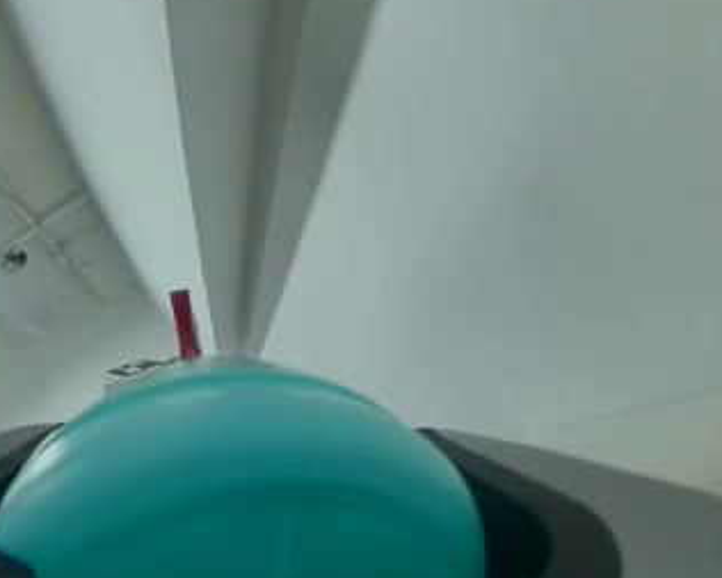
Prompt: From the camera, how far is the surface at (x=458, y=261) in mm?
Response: 481 mm

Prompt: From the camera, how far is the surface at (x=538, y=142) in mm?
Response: 317 mm

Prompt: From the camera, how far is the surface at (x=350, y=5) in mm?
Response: 316 mm

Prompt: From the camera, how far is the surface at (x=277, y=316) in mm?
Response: 1092 mm

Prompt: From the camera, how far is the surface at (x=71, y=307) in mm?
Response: 2796 mm

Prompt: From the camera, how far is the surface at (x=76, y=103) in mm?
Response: 705 mm

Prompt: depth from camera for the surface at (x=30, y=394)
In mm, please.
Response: 2352 mm

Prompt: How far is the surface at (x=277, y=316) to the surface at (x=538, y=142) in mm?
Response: 917 mm

